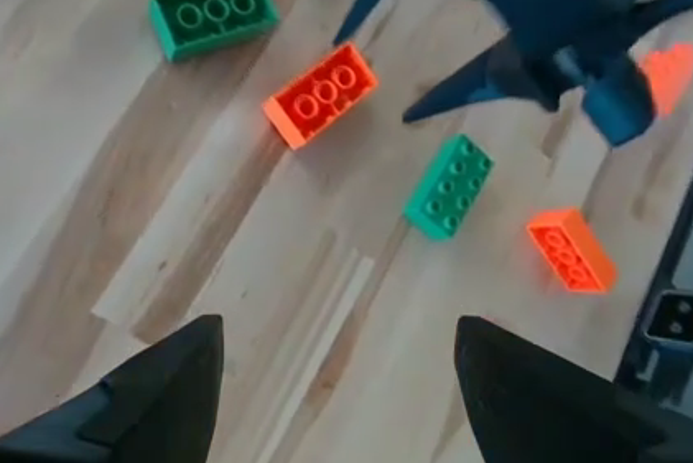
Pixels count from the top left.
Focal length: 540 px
<question>Which one, the small orange block at (562,234) or the red-orange block at (323,94), is not the leftmost of the two?</question>
<answer>the small orange block</answer>
<question>Taking horizontal pixel position as a number rising toward the right, does the red-orange block at (323,94) score lower than the small orange block at (562,234)?</question>
<answer>yes</answer>
